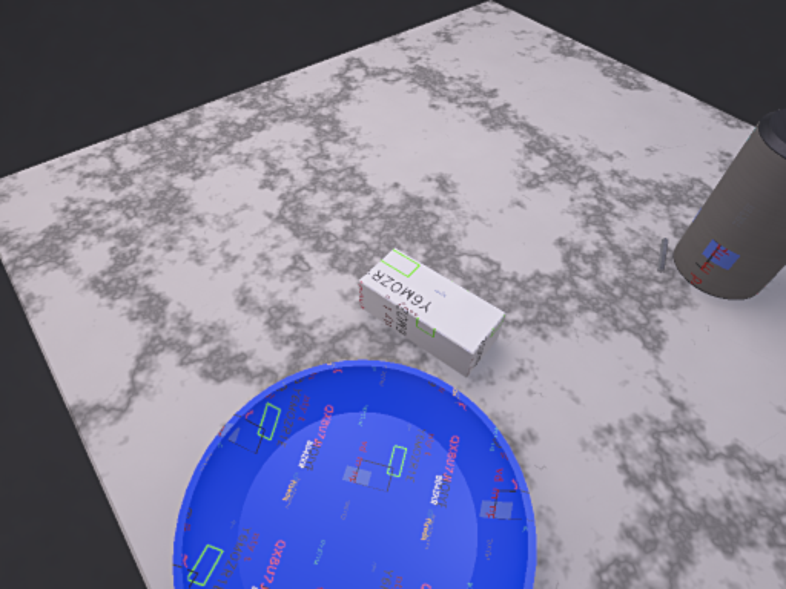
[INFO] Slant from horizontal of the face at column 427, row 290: 0°
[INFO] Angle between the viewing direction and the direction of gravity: 38°
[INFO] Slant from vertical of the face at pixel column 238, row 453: 53°
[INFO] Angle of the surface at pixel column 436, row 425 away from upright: 57°
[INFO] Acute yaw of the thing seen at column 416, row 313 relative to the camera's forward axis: 53°
